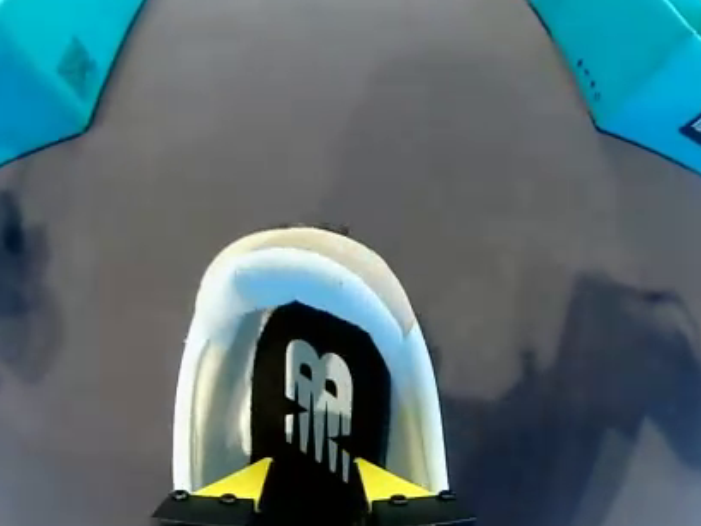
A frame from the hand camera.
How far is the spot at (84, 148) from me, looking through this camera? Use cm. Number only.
21.2
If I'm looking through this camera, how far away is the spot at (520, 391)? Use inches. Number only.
7.2
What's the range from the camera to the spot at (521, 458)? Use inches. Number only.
6.8
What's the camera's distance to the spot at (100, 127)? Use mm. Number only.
217
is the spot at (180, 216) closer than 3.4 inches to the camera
No
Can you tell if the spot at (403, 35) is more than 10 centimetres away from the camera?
Yes
